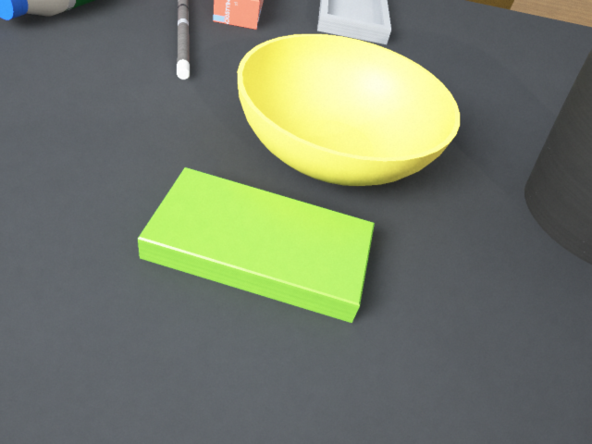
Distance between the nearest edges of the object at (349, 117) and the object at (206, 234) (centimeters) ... 1.8cm
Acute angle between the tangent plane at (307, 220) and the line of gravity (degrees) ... 90°
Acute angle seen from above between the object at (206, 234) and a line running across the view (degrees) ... 14°
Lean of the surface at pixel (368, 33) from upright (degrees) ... 0°
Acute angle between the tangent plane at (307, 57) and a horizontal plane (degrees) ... 68°
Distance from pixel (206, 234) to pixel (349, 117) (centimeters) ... 16.6cm
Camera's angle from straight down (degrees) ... 45°
